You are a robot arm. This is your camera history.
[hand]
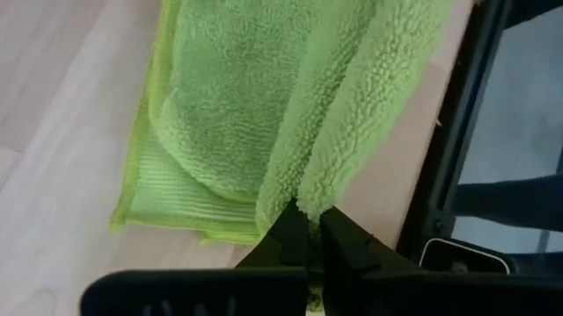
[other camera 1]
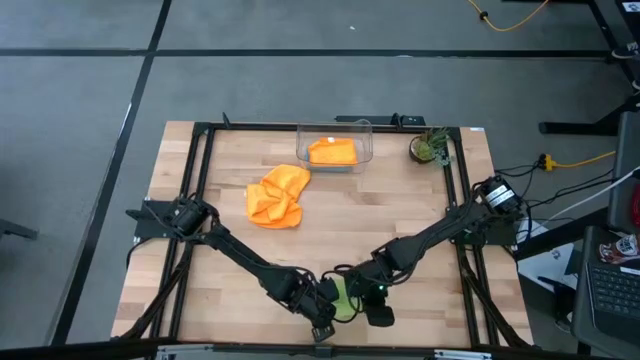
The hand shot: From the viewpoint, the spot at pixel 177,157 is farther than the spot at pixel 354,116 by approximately 33 millimeters.
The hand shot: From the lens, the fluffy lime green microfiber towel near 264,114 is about 137 millimeters away.
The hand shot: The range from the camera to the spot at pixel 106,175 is 117 millimeters.
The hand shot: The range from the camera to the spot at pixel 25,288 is 108 millimeters.
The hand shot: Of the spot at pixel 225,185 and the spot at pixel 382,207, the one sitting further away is the spot at pixel 382,207.
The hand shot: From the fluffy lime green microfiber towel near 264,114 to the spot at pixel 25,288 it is 118 millimeters.
